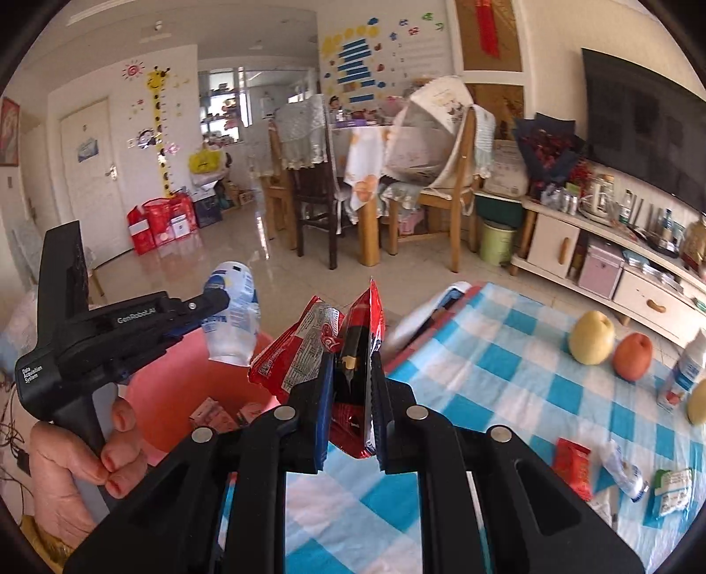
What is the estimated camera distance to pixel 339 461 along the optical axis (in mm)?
234

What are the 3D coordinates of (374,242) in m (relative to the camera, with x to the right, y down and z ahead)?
(0.111, -0.281, 1.508)

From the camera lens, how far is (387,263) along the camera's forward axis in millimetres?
1581

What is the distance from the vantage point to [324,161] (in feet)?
3.71

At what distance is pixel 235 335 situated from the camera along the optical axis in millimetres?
202

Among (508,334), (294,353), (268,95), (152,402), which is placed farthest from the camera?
(268,95)

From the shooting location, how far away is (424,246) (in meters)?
1.77

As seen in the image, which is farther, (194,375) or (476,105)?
(476,105)

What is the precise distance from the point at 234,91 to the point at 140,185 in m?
2.14

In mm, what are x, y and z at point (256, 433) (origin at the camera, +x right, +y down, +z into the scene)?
(-27, 38, 63)

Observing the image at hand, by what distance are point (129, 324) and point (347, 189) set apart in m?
1.33

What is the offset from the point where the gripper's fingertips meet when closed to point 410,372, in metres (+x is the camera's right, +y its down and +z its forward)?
(0.068, 0.065, 0.197)

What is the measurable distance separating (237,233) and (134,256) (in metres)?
1.30

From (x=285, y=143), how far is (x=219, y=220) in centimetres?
195.2

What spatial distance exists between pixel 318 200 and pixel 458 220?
2.470 feet

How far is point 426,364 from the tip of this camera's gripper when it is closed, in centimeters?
23.7

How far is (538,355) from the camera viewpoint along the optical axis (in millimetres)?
330

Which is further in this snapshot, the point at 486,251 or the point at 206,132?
the point at 206,132

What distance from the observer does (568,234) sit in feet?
3.39

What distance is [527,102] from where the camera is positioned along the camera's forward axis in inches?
41.89

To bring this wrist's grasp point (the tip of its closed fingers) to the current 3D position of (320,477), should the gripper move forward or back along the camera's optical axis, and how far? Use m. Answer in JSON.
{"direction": "forward", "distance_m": 0.088}

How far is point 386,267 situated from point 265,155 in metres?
1.04

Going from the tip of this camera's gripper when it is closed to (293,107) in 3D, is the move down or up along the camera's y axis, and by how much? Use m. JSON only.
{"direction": "up", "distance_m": 0.949}

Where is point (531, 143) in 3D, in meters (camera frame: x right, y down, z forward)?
(0.922, -0.776, 1.041)

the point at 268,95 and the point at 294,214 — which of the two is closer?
the point at 294,214

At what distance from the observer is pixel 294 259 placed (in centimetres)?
171.3

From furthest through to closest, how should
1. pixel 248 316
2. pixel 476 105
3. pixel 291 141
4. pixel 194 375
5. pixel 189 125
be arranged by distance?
pixel 189 125 → pixel 291 141 → pixel 476 105 → pixel 194 375 → pixel 248 316
